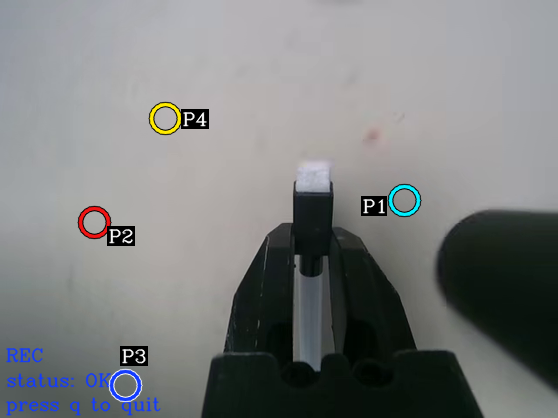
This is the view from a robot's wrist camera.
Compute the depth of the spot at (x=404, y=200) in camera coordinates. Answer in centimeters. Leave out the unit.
17.5
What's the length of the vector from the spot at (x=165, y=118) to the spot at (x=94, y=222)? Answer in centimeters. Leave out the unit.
6.1
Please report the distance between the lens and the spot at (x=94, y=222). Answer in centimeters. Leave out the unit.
16.8
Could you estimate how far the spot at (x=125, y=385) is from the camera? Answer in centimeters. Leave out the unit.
17.6
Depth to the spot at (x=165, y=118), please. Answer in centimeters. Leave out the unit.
16.5
